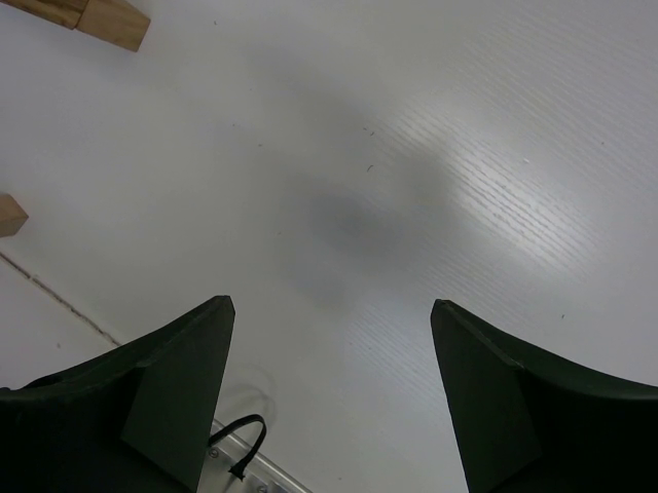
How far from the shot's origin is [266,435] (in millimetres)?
389

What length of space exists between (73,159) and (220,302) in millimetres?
322

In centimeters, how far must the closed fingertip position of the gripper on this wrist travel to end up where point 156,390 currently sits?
7.2

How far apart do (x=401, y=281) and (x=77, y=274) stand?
12.41 inches

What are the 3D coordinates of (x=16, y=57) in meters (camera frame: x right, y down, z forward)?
(-0.286, -0.174, 0.359)

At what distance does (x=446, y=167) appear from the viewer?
0.995 ft

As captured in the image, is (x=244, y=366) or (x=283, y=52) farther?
(x=244, y=366)

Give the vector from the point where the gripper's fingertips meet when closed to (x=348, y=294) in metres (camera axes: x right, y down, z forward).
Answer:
(0.012, 0.014, 0.192)

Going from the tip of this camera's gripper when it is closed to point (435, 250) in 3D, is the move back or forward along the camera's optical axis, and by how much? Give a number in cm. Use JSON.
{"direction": "forward", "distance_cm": 16.9}

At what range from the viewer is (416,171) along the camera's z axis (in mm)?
308

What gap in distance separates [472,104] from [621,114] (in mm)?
98

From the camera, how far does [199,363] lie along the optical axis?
114 millimetres

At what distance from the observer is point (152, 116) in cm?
34.4

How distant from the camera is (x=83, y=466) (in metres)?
0.064

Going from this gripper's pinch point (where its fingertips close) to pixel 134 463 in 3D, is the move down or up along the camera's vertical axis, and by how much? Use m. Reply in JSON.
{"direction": "down", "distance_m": 0.020}

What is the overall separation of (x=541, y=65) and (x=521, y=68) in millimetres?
13

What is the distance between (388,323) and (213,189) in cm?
18.7

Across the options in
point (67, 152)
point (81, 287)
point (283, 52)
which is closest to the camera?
point (283, 52)

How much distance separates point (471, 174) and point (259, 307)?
20.9cm

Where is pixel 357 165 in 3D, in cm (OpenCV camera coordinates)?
(1.6, -6.7, 31.7)

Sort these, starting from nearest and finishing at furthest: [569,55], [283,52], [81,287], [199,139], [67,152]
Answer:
1. [569,55]
2. [283,52]
3. [199,139]
4. [67,152]
5. [81,287]

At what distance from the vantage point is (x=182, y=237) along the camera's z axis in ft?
1.188

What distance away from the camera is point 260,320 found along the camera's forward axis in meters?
0.363

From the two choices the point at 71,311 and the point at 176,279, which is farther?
the point at 71,311

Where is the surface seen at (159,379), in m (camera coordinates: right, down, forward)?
(-0.039, 0.028, 0.088)

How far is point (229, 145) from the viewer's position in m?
0.335

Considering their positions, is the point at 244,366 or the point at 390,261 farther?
the point at 244,366
